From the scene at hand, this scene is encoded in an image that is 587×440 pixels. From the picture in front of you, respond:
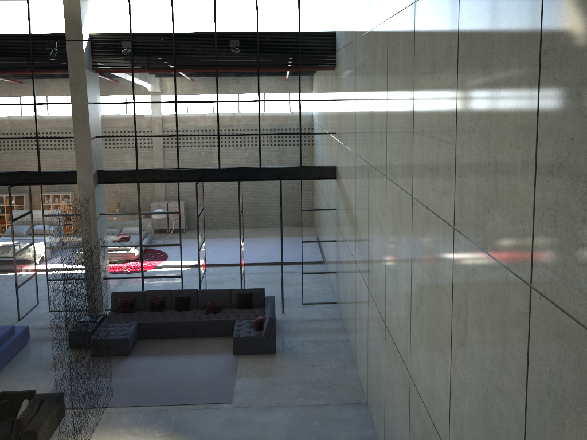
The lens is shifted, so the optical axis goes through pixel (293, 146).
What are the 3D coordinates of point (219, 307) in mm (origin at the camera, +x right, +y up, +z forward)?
(-1841, -4004, 12471)

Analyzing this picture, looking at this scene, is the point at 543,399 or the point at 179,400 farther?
the point at 179,400

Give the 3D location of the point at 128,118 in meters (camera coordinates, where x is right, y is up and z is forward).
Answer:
(-4.30, 0.72, 13.12)

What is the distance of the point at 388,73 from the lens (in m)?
7.22

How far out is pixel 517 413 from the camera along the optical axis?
11.4 feet

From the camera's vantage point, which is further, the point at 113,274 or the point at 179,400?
the point at 113,274

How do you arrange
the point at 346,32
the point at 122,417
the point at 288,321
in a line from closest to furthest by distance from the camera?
1. the point at 122,417
2. the point at 346,32
3. the point at 288,321

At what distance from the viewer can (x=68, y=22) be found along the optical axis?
12.3m

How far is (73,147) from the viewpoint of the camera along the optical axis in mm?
13152

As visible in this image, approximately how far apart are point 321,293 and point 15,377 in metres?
7.41

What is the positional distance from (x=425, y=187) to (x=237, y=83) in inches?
331

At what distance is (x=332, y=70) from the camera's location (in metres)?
13.2

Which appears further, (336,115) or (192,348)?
(336,115)

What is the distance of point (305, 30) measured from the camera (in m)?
13.1

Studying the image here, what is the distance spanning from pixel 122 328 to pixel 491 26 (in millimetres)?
10836

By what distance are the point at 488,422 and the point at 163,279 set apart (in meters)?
11.0

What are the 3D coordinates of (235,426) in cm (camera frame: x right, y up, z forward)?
(-101, -492, 883)

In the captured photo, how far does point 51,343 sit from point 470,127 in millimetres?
11545

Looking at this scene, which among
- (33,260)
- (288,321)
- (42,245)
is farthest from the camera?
(42,245)

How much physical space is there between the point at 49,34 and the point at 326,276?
9628 mm

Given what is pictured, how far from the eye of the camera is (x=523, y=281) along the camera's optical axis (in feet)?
11.1

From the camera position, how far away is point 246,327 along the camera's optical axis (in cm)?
1162

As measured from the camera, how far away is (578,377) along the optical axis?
2776mm
